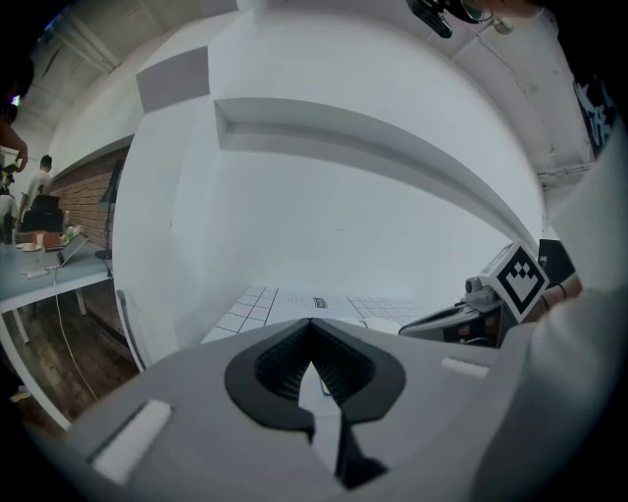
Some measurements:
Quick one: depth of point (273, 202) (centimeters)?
I'd say 57.9 centimeters.

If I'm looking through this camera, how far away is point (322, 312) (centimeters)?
Close to 46.5 centimeters.

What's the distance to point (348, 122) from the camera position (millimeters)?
484 millimeters or so.

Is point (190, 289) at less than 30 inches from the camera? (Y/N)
Y.

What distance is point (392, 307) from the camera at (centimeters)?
Roughly 55.4 centimeters.

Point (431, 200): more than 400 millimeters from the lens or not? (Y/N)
Y.

